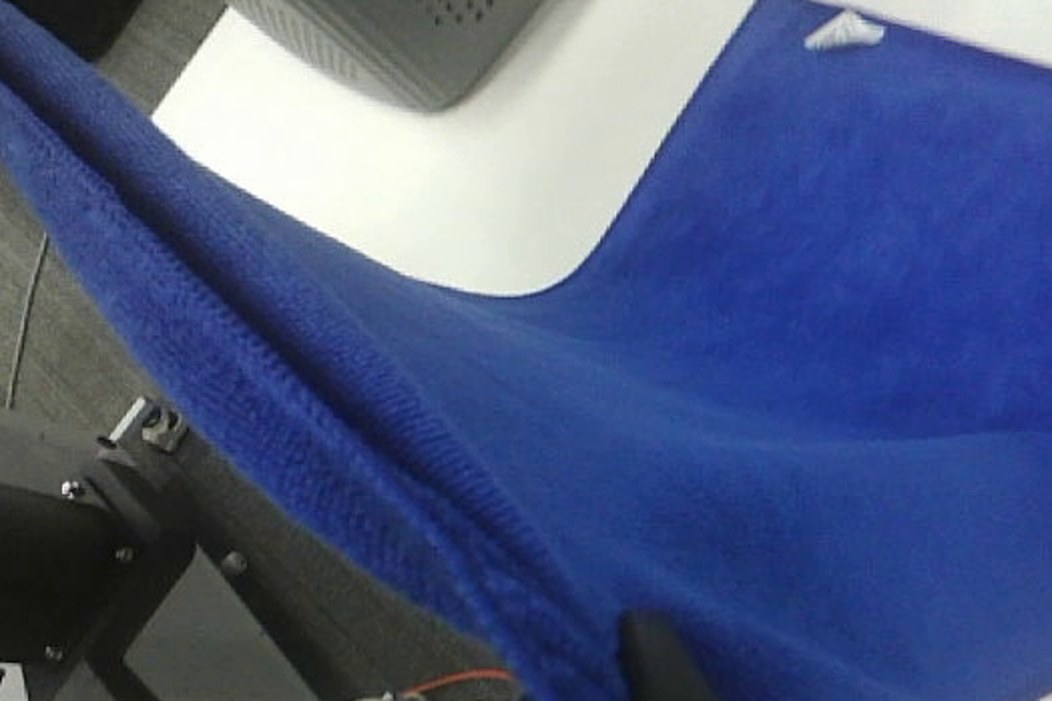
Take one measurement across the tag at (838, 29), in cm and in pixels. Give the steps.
True size ≈ 3.5 cm
Edges: (811, 32), (881, 26)
Apparent size = √((881 − 811)² + (32 − 26)²) = 70 px
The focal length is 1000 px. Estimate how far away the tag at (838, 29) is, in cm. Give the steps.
Depth = focal length × true size ÷ apparent size = 1000 × 3.5 ÷ 70 = 50.0 cm
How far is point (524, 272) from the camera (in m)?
0.578
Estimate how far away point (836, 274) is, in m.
0.481
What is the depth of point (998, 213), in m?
0.456
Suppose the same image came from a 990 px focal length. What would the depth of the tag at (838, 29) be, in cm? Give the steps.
Depth = focal length × true size ÷ apparent size = 990 × 3.5 ÷ 70 = 49.5 cm
